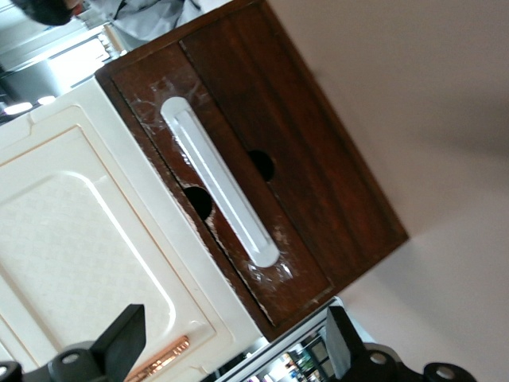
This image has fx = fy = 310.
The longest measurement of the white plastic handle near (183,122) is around 20.9 cm.
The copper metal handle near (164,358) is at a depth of 32.4 cm.
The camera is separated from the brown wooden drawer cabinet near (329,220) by 36.1 cm.
